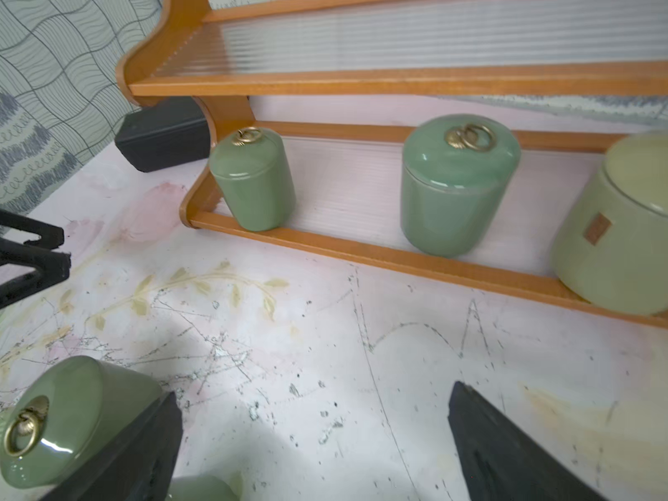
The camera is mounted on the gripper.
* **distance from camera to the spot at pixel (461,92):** 16.5 centimeters
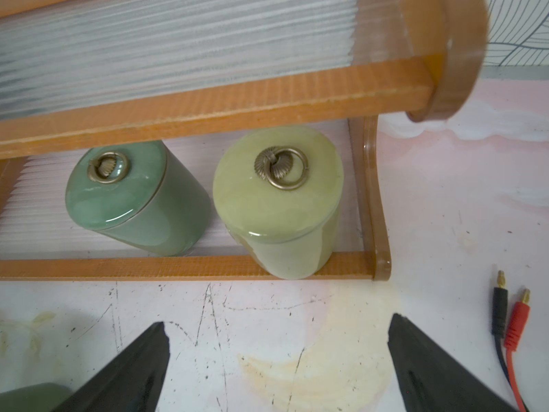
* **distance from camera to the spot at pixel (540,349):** 16.7 centimeters
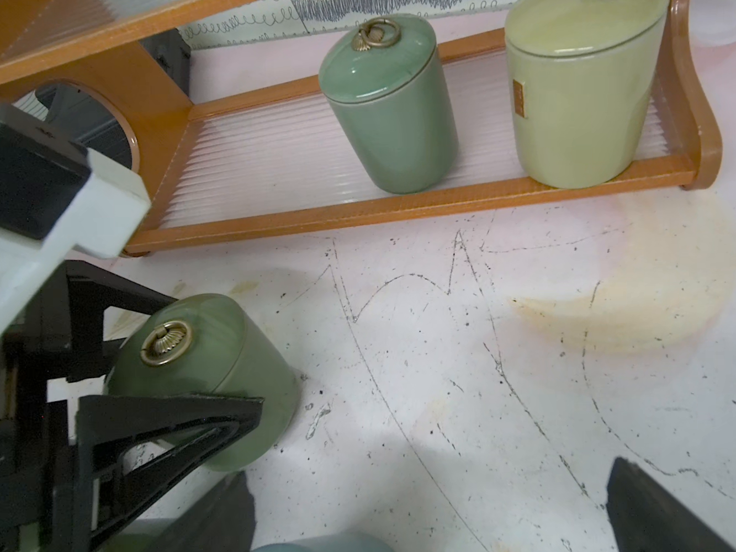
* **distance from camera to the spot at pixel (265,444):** 23.8 centimeters
